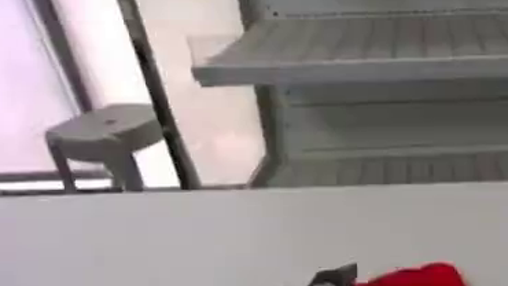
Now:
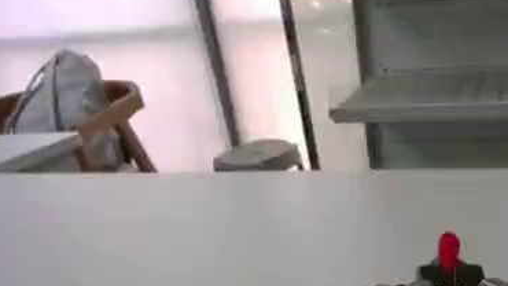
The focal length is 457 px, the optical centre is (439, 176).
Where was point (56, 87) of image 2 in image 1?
out of view
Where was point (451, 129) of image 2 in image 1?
[362, 89]
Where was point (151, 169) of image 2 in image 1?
out of view
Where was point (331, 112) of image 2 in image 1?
[196, 72]
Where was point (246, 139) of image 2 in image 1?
[99, 101]
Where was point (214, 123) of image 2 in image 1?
[52, 79]
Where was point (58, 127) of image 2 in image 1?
out of view
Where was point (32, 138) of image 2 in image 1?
out of view
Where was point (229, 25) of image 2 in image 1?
out of view
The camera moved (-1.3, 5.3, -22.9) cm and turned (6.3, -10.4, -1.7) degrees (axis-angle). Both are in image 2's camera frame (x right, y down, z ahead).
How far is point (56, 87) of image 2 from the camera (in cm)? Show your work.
In image 1: out of view, so can't triangulate
Depth by eye ≈ 148.4 cm
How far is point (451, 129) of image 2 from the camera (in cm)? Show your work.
In image 1: (362, 89)
Lens distortion: small
Without the rotation = (362, 89) rotated by (-6.3, 10.4, 1.7) degrees = (448, 140)
Disparity in y = 140 - 129 = 11 px
Pixels from centre = 140 - 176 = -36 px
Depth = (focal length × move down - pixels from centre × move ahead) / disparity = (457 × 5.3 - (-36) × (-22.9)) / 11 = (2422.1 - 824.4) / 11 = 1597.7 / 11 = 145.2 cm
